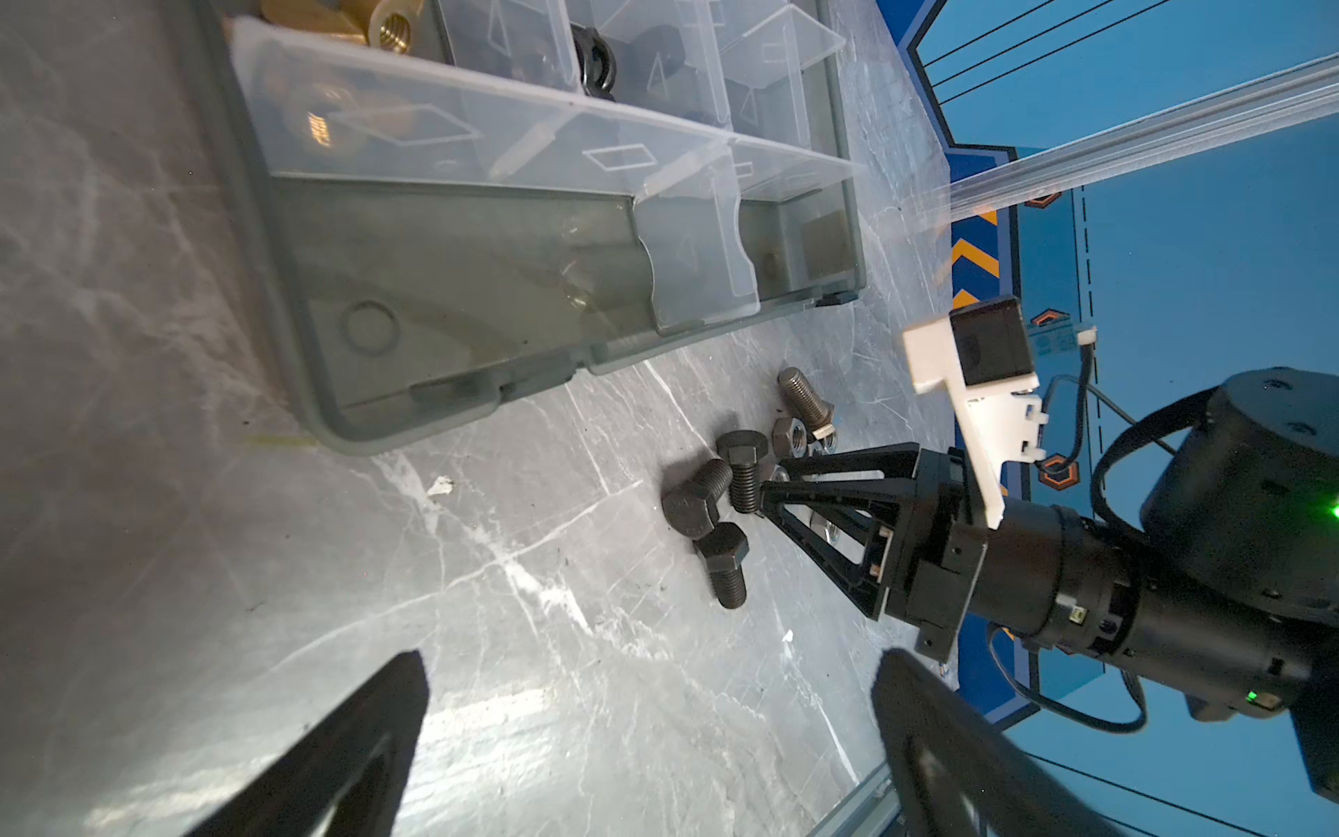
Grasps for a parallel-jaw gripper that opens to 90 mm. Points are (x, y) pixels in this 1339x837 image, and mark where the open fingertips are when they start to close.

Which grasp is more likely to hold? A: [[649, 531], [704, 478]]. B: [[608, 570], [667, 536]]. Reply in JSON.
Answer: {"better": "A", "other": "misses"}

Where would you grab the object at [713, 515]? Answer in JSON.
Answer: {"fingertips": [[663, 548], [694, 471]]}

